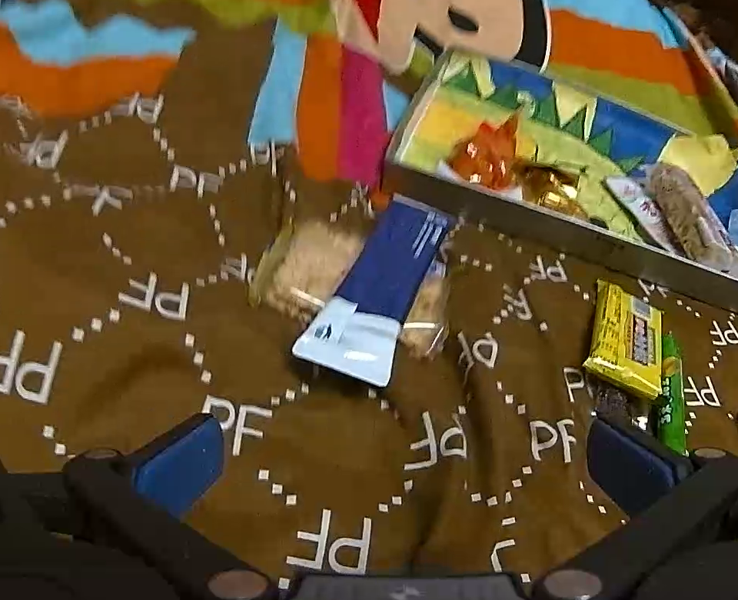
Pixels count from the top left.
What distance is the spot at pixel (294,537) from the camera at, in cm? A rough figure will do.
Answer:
21
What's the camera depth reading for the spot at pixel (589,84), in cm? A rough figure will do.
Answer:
61
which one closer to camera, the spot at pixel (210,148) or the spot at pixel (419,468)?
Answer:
spot at pixel (419,468)
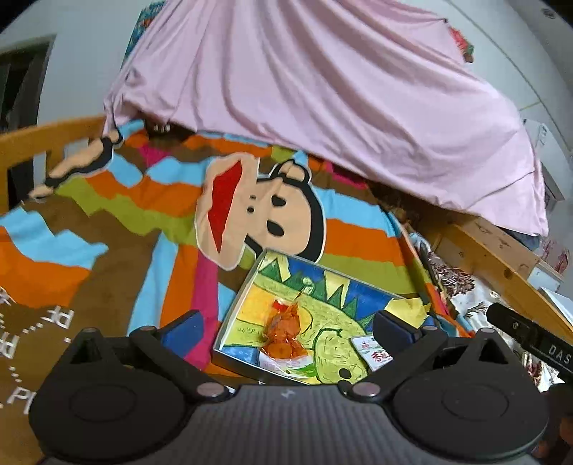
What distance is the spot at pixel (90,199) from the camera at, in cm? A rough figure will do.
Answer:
34
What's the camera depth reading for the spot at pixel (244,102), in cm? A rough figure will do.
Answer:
66
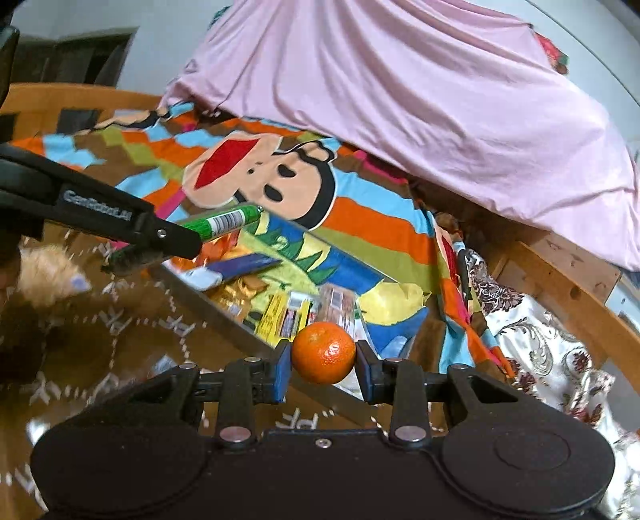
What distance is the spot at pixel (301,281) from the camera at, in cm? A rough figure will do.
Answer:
43
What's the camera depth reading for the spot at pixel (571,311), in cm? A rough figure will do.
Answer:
39
